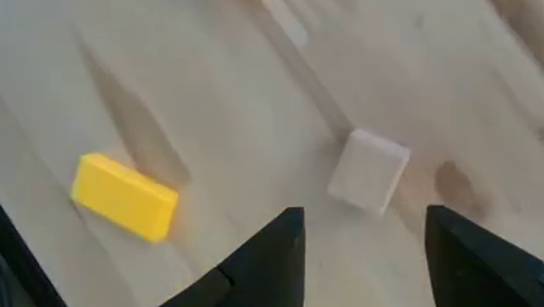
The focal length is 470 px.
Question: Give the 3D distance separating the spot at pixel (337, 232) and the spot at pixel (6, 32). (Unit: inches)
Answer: Somewhere around 9.7 inches.

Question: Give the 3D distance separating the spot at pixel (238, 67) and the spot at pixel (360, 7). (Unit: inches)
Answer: Somewhere around 2.9 inches.

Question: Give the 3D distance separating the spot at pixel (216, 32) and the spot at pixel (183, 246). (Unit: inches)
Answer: Somewhere around 5.0 inches.

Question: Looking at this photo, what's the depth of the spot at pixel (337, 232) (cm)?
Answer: Maybe 25.2 centimeters.

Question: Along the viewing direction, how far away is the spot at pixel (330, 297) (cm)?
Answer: I'd estimate 25.8 centimeters.

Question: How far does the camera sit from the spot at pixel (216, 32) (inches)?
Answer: I'd say 10.4 inches.

